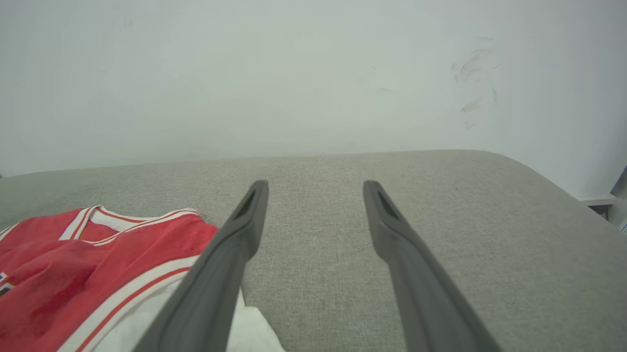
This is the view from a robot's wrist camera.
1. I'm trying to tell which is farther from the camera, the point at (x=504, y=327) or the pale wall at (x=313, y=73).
The pale wall at (x=313, y=73)
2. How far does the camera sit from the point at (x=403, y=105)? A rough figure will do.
56 cm
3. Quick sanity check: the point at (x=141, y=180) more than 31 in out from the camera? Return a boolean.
False
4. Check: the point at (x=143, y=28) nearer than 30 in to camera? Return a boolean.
True
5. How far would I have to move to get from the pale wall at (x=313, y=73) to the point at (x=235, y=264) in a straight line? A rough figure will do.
53 cm
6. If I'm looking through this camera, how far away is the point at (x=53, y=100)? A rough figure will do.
58 cm
